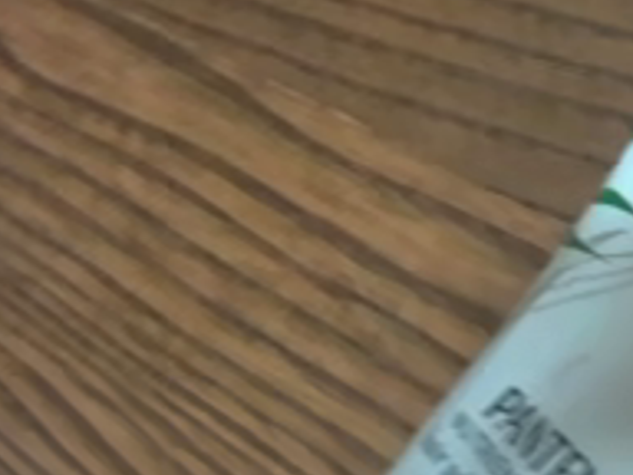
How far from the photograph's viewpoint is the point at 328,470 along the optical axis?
0.468 ft

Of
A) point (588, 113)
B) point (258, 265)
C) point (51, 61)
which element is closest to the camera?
point (588, 113)

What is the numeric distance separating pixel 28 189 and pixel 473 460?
10.4cm

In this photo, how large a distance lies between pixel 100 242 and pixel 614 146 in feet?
0.261

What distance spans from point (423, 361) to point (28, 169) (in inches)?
2.95

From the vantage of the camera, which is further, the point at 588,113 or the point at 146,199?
the point at 146,199

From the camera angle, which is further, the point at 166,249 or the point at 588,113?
the point at 166,249

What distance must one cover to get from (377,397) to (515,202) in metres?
0.031

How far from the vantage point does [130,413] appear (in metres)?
0.162

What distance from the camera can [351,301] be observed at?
14.4 centimetres

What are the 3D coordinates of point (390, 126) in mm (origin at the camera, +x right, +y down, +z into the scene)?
(10, -14, 145)

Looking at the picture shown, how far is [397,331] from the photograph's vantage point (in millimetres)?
140

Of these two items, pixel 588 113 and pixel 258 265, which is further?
pixel 258 265

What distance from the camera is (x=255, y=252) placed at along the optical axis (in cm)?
15.4

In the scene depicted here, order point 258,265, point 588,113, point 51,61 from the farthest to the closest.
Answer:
point 51,61 > point 258,265 > point 588,113

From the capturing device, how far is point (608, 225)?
0.368ft

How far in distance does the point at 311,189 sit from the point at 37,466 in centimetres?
6.1

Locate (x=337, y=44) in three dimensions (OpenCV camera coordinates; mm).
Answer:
(4, -26, 151)

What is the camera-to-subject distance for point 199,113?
0.533ft

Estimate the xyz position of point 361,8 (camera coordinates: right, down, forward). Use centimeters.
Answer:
(0.7, -3.1, 15.0)

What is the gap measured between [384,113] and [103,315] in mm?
53

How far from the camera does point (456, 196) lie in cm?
13.8

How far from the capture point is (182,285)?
0.525 feet
